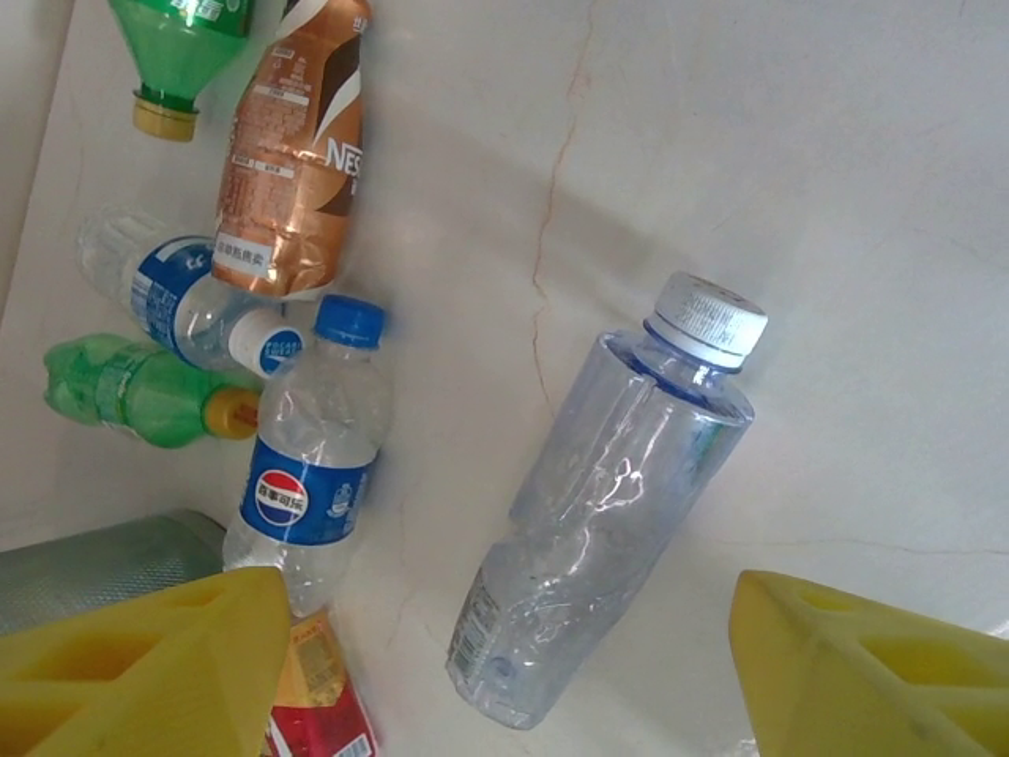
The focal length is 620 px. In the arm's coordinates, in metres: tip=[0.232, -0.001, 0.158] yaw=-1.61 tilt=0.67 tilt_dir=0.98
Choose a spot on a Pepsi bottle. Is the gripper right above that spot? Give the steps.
Pepsi bottle: pixel (308, 458)
Where the gripper would land: (712, 452)
Error right in the image ≈ -0.175 m
Error up in the image ≈ -0.027 m
Image right, in the arm's axes = (cos(yaw), sin(yaw)) = (cos(-1.61), sin(-1.61)) = (-0.039, -0.999)
Image up, in the arm's axes = (-sin(yaw), cos(yaw)) = (0.999, -0.039)
Move = error right × image right + error up × image up = -0.175 × (-0.039, -0.999) + (-0.027) × (0.999, -0.039) = (-0.020, 0.176) m
New position = tip + move = (0.232, -0.001) + (-0.020, 0.176) = (0.212, 0.175) m
Distance to move = √((-0.020)² + 0.176²) = 0.177 m
Lined up (within 0.02 m)? 0.177 ≥ 0.02, so no
